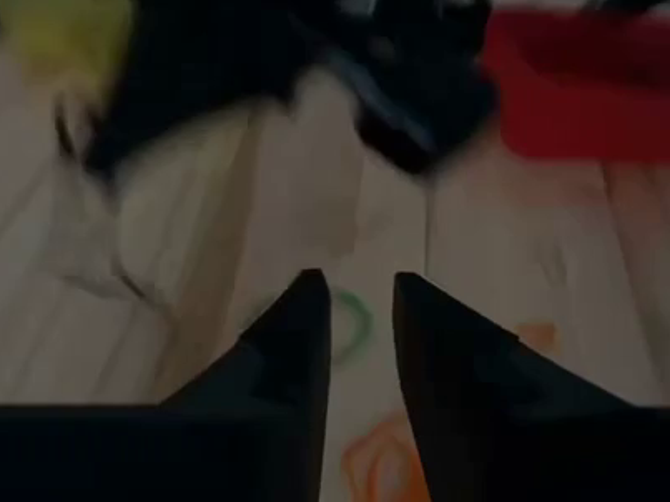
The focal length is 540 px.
fingertip-to-red basket near (622,92) lateral offset ... 204 mm right
approach-axis distance from the gripper tips to the red basket near (622,92) ... 288 mm
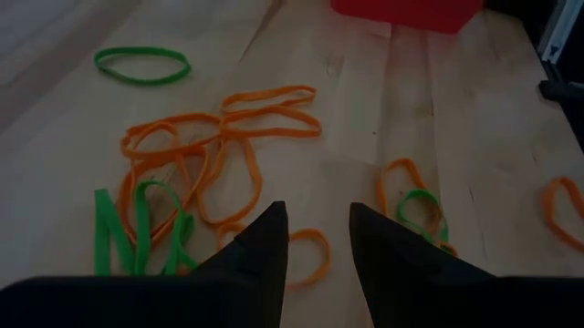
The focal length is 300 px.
fingertip-to-red basket near (436,15) lateral offset ... 156 mm right
approach-axis distance from the gripper tips to the red basket near (436,15) ... 288 mm
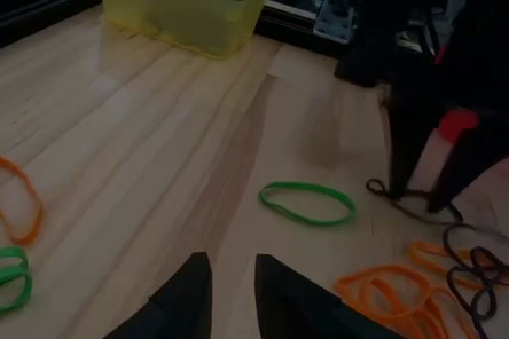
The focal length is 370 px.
fingertip-to-yellow basket near (206,26) lateral offset ... 7 mm left
approach-axis distance from the gripper tips to the yellow basket near (206,26) ... 359 mm
